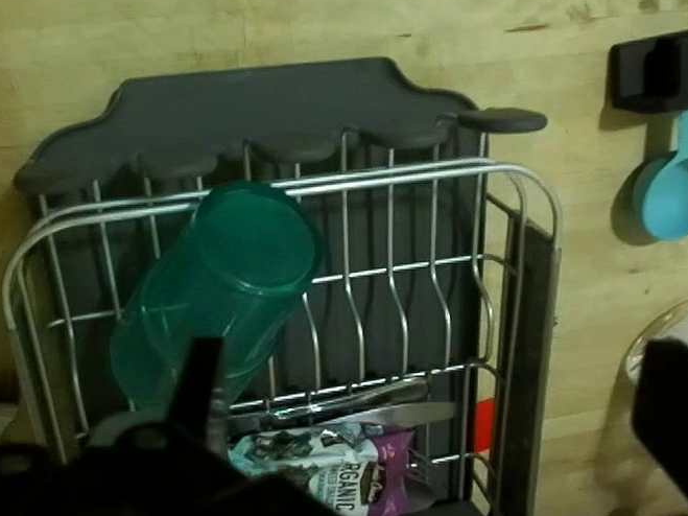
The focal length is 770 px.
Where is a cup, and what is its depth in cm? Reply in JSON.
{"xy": [226, 289], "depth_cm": 36.0}
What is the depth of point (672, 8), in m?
0.535
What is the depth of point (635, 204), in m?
0.587
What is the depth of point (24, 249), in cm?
38.9
